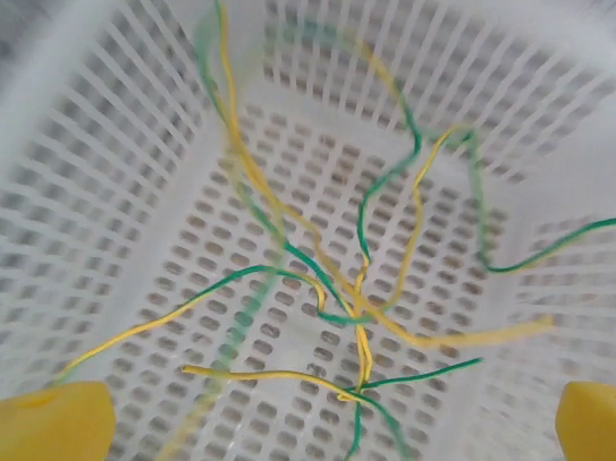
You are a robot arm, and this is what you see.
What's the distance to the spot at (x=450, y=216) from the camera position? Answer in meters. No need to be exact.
About 0.26 m.
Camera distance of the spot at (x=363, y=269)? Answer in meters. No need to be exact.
About 0.25 m.
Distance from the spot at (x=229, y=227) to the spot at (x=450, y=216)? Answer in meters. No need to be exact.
About 0.13 m.
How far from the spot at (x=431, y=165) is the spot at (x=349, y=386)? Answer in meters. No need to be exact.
About 0.14 m.
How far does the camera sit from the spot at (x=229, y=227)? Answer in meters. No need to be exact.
About 0.26 m.
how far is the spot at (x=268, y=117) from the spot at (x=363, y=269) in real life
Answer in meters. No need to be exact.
About 0.11 m.
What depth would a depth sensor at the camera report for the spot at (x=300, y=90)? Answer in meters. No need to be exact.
About 0.27 m.
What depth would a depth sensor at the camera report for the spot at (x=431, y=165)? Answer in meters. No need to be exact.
About 0.27 m.
